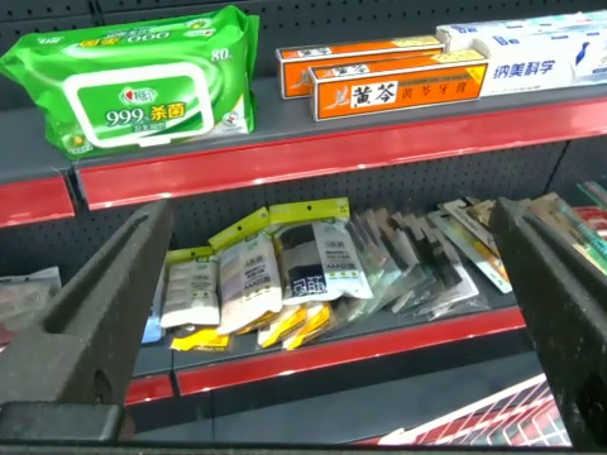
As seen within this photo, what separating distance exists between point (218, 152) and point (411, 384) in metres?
0.856

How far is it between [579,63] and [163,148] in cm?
42.6

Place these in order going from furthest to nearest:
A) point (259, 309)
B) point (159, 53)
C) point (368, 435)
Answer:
point (368, 435) > point (259, 309) > point (159, 53)

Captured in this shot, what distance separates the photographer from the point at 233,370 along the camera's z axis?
0.667 m

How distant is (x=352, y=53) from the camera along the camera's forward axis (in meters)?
0.425

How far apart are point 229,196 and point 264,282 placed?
0.202 metres

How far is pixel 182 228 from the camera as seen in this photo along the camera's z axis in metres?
0.801

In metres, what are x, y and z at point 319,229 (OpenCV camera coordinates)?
(0.027, 0.004, 0.720)

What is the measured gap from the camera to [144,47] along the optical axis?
0.316 meters

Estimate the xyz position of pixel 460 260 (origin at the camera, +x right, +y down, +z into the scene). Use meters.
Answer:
(0.287, 0.062, 0.764)

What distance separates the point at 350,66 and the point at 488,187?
0.622 m

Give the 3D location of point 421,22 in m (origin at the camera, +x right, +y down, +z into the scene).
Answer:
(0.176, -0.307, 0.620)

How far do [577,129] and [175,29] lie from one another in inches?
16.01

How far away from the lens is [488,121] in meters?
0.410

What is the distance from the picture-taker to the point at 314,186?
0.810 meters

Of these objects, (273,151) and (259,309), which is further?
(259,309)

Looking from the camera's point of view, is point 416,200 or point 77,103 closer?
point 77,103

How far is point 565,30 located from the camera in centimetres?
43.2

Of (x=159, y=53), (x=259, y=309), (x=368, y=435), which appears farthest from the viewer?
(x=368, y=435)

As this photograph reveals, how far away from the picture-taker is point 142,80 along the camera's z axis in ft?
1.059

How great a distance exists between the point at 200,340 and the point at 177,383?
0.074 meters

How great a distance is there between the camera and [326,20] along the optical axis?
59.8 centimetres

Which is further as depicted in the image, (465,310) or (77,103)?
(465,310)
